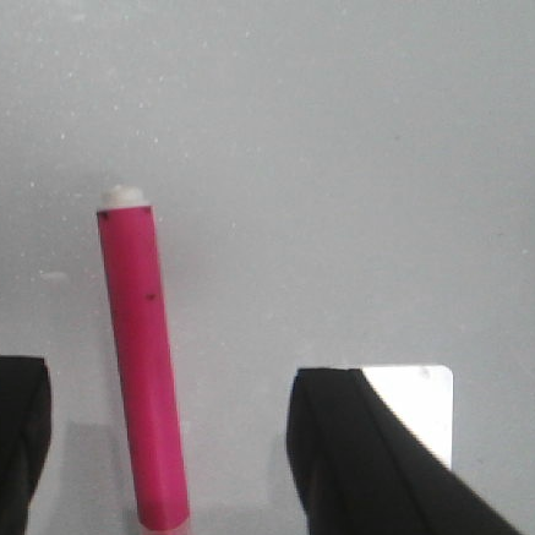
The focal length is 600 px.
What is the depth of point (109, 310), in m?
0.177
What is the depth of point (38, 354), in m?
0.177
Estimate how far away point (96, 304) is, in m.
0.177
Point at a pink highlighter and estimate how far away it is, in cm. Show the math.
Pixel: (126, 227)
Endpoints: (123, 390), (172, 384)
Span in the image = √((172 − 123)² + (390 − 384)²) = 49 px
True span ≈ 1.4 cm
Depth = focal length × true span / span in the image = 600 × 1.4 / 49 = 17.1 cm
